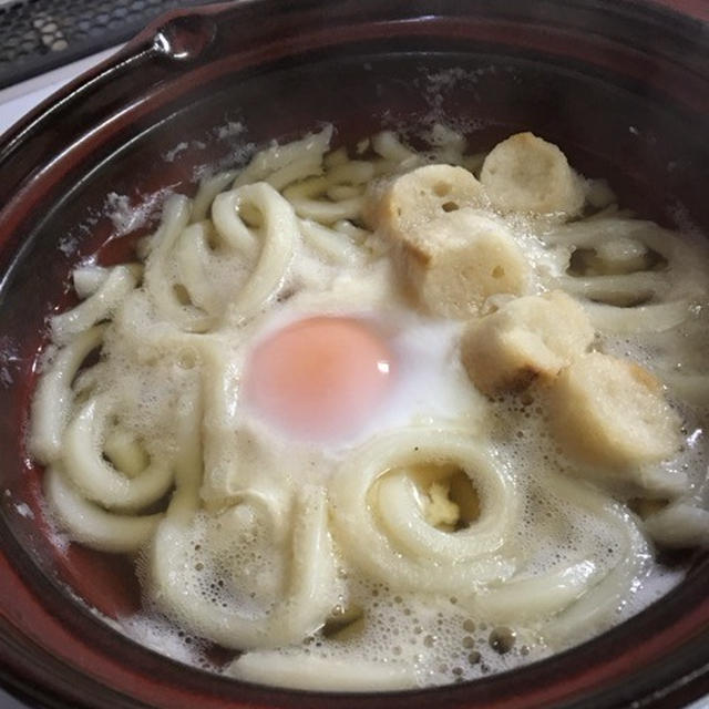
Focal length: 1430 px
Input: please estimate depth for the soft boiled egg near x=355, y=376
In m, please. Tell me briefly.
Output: Roughly 0.384 m from the viewpoint.
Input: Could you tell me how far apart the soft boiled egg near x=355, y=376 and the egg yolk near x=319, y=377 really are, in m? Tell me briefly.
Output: ~0.010 m
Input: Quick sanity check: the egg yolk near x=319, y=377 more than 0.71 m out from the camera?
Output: No
